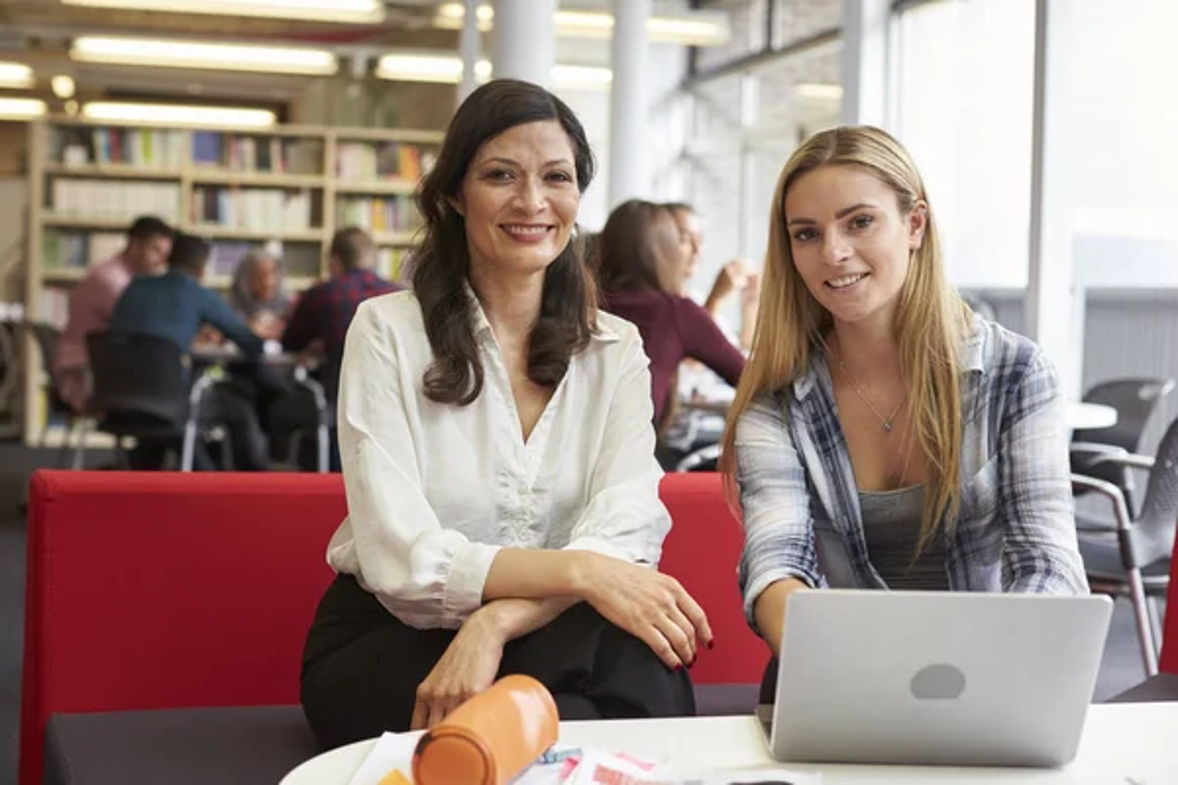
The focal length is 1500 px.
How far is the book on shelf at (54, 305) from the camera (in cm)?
1018.0
